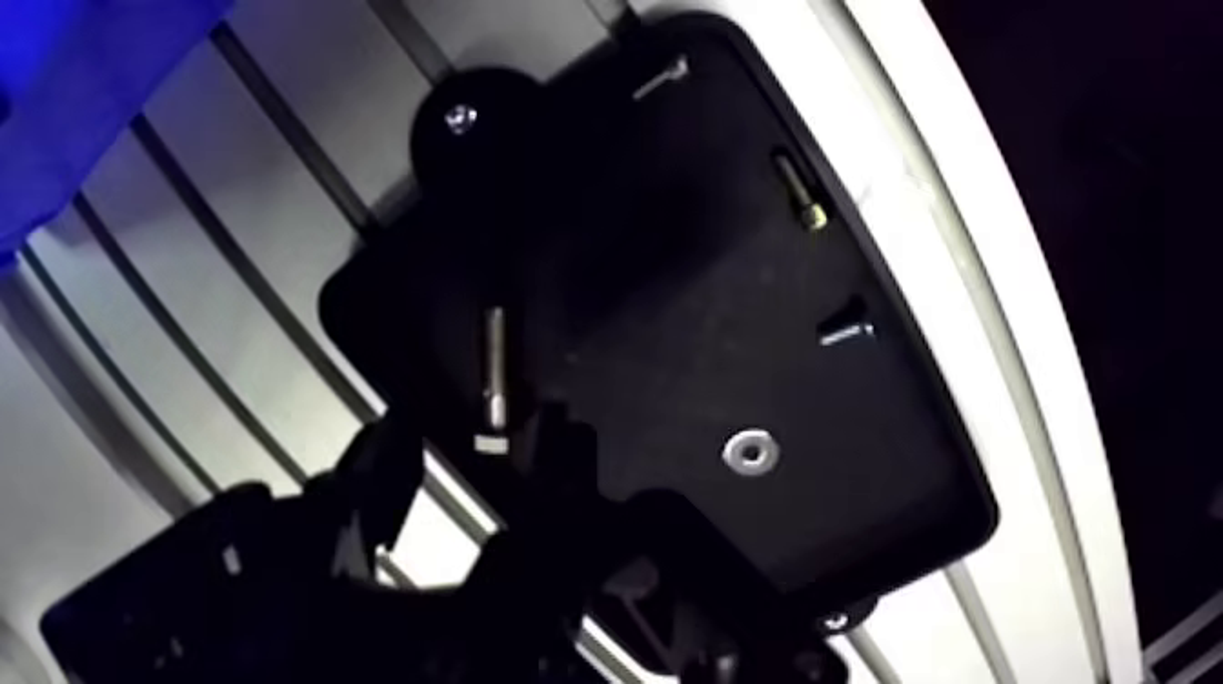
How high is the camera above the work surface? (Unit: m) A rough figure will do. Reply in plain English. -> It's 0.19 m up.
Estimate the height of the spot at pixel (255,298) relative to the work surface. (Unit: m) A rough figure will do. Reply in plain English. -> Its height is 0.00 m.
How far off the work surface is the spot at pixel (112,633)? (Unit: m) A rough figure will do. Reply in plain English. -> It's 0.15 m up.
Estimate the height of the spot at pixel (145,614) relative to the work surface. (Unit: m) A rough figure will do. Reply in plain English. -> Its height is 0.14 m.
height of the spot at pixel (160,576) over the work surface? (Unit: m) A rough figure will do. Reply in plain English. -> Its height is 0.13 m.
